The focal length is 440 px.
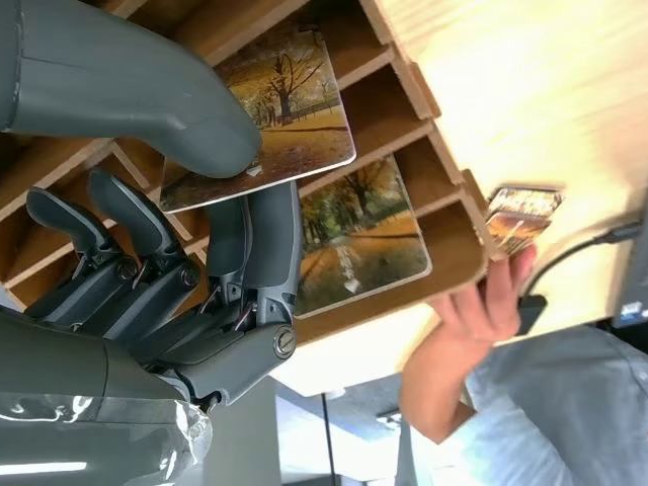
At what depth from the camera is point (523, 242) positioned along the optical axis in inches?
13.69

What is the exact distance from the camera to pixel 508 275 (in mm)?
351

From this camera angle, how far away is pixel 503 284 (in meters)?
0.350

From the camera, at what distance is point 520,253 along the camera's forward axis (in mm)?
353

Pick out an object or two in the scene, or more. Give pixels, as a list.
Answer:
- card [285,115]

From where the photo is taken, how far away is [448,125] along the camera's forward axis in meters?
0.257
